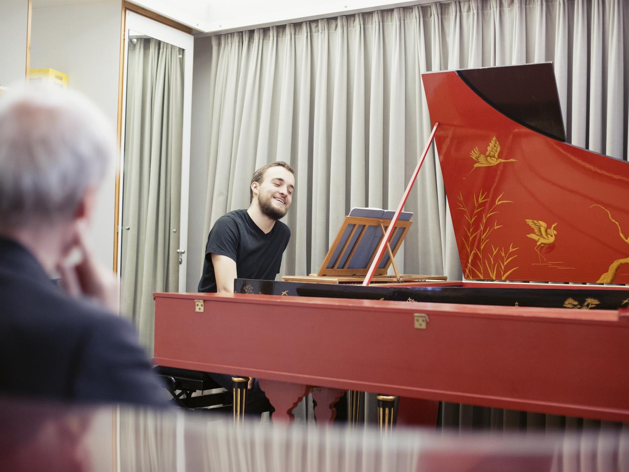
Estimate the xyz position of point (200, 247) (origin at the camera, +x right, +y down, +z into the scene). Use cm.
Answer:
(-76, 8, 422)

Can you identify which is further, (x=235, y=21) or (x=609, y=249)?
(x=235, y=21)

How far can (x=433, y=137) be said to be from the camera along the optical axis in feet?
7.63

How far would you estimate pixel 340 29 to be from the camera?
12.1ft

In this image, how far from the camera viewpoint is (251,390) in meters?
2.45

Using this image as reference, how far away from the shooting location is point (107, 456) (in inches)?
11.4

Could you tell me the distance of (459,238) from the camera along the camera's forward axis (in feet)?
7.71

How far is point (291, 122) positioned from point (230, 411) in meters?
1.71

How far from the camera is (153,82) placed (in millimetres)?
3800

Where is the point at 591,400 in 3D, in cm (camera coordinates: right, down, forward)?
(62, 37, 140)

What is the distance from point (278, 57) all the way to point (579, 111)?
1.81 metres

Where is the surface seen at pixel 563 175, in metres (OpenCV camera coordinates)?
(0.82, -0.20, 2.06)

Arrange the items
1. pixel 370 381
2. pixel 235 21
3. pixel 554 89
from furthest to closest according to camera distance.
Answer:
pixel 235 21 > pixel 554 89 > pixel 370 381

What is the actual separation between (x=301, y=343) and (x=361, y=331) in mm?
185

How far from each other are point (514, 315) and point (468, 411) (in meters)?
1.52

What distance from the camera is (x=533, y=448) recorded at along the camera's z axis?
0.26 m

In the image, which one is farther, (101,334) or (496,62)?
(496,62)

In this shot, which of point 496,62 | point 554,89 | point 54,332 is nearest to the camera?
point 54,332

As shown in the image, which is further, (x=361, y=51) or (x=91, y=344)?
(x=361, y=51)

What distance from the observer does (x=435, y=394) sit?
61.5 inches

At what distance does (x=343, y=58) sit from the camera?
12.0ft

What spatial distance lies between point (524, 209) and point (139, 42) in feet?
8.31

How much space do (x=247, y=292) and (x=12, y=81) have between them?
1.68 m
